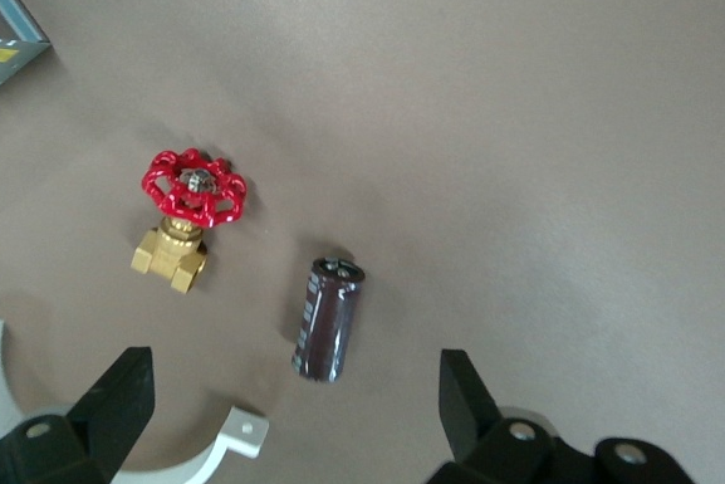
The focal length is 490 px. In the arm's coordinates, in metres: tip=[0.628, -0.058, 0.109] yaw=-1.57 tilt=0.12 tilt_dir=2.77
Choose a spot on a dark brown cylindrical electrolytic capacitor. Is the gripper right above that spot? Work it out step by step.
Dark brown cylindrical electrolytic capacitor: pixel (336, 279)
Going straight down, the gripper lands at: (315, 272)
Offset right in the image: about 0.011 m
Offset up in the image: about -0.003 m
Image right, in the arm's axes = (cos(yaw), sin(yaw)) = (cos(-1.57), sin(-1.57)) = (0.001, -1.000)
Image up, in the arm's axes = (-sin(yaw), cos(yaw)) = (1.000, 0.001)
Move = offset right * image right + offset up * image up = 0.011 * (0.001, -1.000) + (-0.003) * (1.000, 0.001) = (-0.003, -0.011) m
Target = tip + move = (0.628, -0.058) + (-0.003, -0.011) = (0.625, -0.069) m
Distance to move = sqrt((-0.003)^2 + (-0.011)^2) = 0.011 m
Lined up (within 0.02 m)? 0.011 < 0.02, so yes
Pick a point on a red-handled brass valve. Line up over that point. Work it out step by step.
Red-handled brass valve: pixel (199, 195)
Going straight down, the gripper lands at: (315, 272)
Offset right in the image: about -0.053 m
Offset up in the image: about 0.046 m
Image right, in the arm's axes = (cos(yaw), sin(yaw)) = (cos(-1.57), sin(-1.57)) = (0.001, -1.000)
Image up, in the arm's axes = (-sin(yaw), cos(yaw)) = (1.000, 0.001)
Move = offset right * image right + offset up * image up = -0.053 * (0.001, -1.000) + 0.046 * (1.000, 0.001) = (0.046, 0.053) m
Target = tip + move = (0.628, -0.058) + (0.046, 0.053) = (0.674, -0.005) m
Distance to move = sqrt(0.046^2 + 0.053^2) = 0.070 m
Lined up before the move (within 0.02 m)? 0.070 >= 0.02, so no
